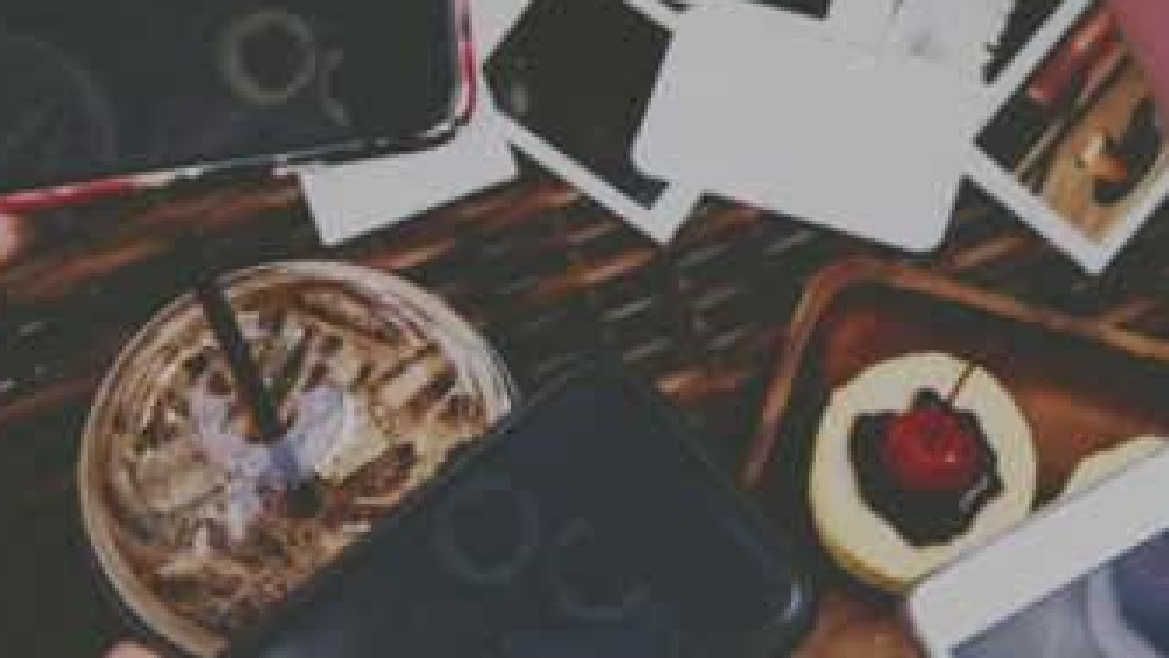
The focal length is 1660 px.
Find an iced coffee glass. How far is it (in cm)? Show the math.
Pixel: (285, 491)
Opposite edges: (96, 568), (449, 309)
Size in the image = sqrt((449 - 96)**2 + (568 - 309)**2) = 438 px
True size ~ 8.7 cm
Depth = focal length * true size / size in the image = 1660 * 8.7 / 438 = 33.0 cm
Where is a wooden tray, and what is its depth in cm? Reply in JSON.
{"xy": [1118, 400], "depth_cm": 39.1}
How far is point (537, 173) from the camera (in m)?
0.420
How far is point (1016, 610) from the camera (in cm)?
32.6
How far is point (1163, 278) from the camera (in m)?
0.413
